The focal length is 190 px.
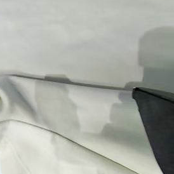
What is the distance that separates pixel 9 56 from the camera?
0.206m

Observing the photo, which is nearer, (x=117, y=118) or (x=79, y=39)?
(x=117, y=118)

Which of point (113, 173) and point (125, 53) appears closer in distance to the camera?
point (113, 173)

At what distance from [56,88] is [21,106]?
34 millimetres

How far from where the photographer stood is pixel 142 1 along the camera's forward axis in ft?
0.622

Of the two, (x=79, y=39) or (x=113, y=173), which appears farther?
(x=79, y=39)

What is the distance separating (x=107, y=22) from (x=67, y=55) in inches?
1.97

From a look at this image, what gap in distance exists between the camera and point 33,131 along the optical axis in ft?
0.495

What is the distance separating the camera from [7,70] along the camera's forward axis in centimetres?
20.0

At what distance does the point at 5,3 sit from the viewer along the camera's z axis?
0.228 meters

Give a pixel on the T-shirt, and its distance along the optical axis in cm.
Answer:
(69, 5), 20.7 cm

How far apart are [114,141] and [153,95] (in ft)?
0.189

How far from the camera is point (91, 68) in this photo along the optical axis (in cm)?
18.1

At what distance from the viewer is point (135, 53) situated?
0.589ft

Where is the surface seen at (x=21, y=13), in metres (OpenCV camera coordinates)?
(-0.076, -0.085, 0.218)

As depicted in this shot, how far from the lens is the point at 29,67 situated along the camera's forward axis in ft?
0.647

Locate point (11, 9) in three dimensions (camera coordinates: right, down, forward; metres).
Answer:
(-0.090, -0.092, 0.223)

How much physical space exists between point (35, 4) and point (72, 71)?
99mm
